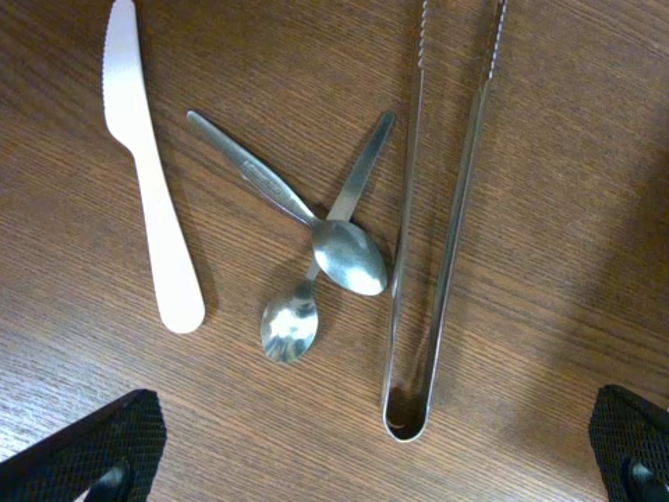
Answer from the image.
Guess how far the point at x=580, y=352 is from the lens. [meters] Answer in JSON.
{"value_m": 0.223}
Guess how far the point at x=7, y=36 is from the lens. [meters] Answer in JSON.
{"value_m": 0.248}
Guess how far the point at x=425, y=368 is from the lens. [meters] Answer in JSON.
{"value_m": 0.228}
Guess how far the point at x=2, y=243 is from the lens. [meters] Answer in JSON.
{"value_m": 0.244}
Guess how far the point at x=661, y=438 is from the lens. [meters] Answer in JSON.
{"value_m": 0.068}
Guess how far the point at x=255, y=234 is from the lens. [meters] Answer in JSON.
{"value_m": 0.236}
